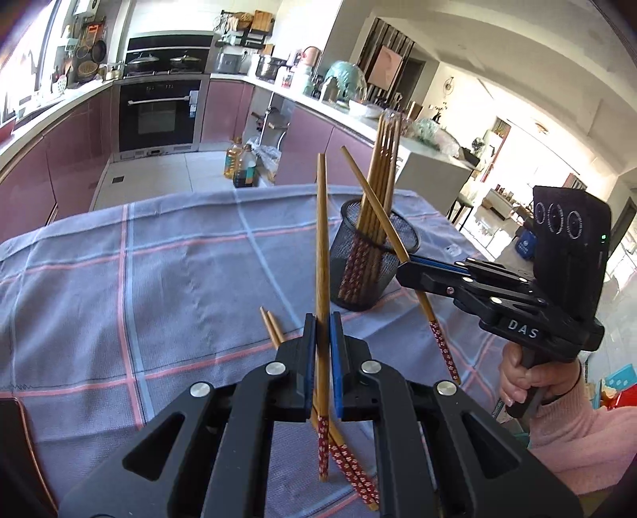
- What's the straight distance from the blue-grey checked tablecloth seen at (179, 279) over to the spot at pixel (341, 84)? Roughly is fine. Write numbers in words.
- One thousand seven hundred nine millimetres
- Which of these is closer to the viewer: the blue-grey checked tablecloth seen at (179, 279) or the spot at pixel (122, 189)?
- The blue-grey checked tablecloth seen at (179, 279)
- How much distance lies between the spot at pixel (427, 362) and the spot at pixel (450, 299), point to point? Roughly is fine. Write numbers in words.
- One hundred thirty-two millimetres
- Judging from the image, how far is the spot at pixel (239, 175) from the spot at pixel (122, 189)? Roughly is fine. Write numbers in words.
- Nine hundred sixty-one millimetres
